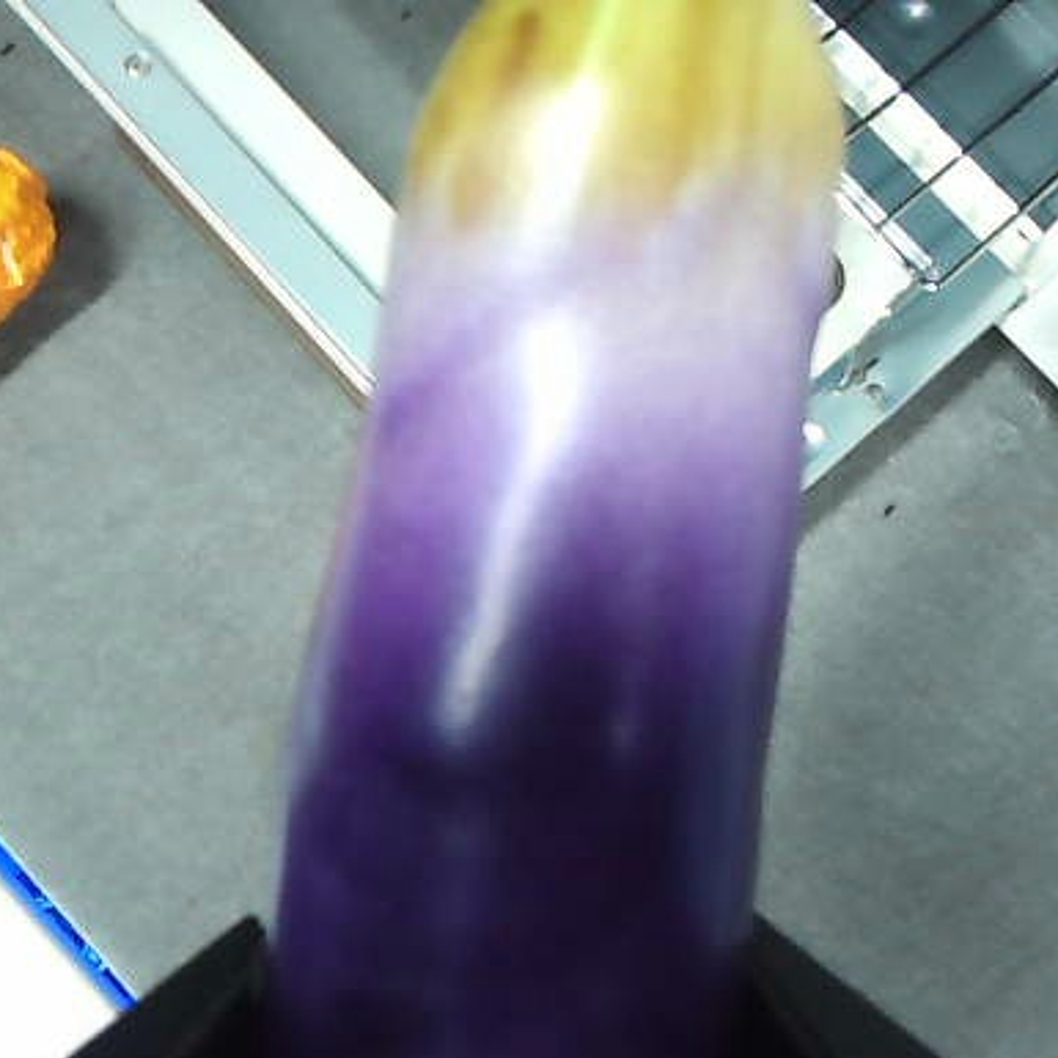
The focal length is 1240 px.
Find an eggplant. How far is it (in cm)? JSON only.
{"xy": [550, 603], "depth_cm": 8.8}
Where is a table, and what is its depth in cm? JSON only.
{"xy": [1018, 825], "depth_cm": 36.3}
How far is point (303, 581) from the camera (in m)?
0.36
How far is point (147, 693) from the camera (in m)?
0.35
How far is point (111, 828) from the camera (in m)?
0.34
